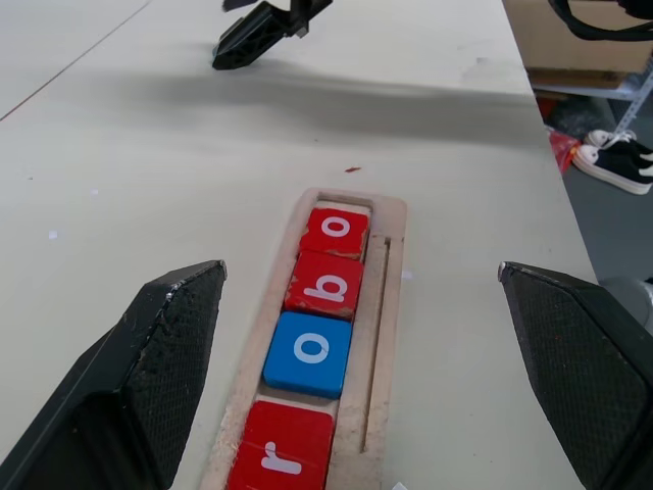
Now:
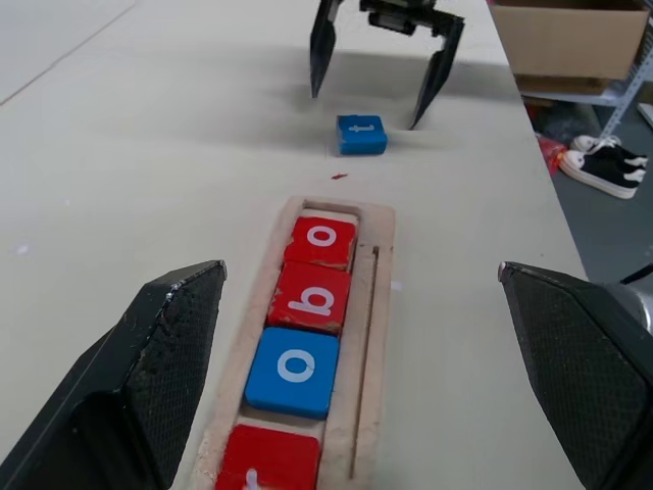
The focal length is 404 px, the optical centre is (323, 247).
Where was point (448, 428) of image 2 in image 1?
[454, 408]
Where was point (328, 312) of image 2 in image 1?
[341, 299]
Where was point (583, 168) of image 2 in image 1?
[596, 164]
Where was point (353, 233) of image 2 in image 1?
[366, 224]
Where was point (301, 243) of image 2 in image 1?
[316, 233]
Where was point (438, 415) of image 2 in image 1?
[445, 397]
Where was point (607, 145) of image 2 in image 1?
[622, 140]
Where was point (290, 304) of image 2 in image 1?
[305, 291]
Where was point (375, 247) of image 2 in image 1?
[387, 238]
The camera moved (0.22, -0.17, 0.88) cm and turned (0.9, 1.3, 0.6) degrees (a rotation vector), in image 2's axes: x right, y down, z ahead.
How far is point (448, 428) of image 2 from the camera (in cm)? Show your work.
Same point in image 1: (454, 408)
Lens distortion: small
Without the rotation = (454, 408) rotated by (-0.9, -1.3, -0.6) degrees = (446, 413)
Parallax in y = 413 - 428 = -15 px
Pixels from centre = 413 - 247 = 166 px
Depth = (focal length * move down - pixels from centre * move ahead) / parallax = (404 * (-0.17) - 166 * 0.88) / (-15) = (-68.68 - 146.08) / (-15) = -214.76 / (-15) = 14.3 cm
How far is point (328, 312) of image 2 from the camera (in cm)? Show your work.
Same point in image 1: (341, 299)
Lens distortion: small
Without the rotation = (341, 299) rotated by (-0.9, -1.3, -0.6) degrees = (332, 305)
Parallax in y = 305 - 312 = -7 px, too small to triangulate
Depth: about 16.8 cm
